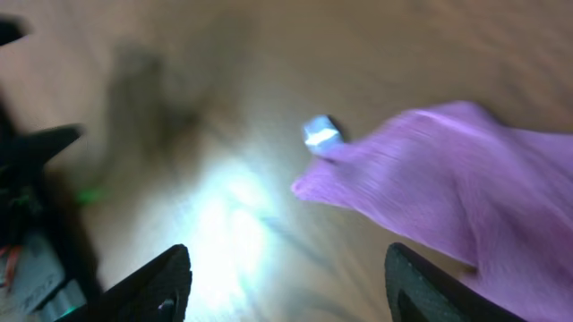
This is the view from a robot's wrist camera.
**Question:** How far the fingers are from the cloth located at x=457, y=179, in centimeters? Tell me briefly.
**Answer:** Roughly 16.7 centimeters.

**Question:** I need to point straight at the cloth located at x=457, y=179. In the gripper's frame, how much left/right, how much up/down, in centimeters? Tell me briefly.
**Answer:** Shift 12.2 centimeters to the right and 2.7 centimeters down.

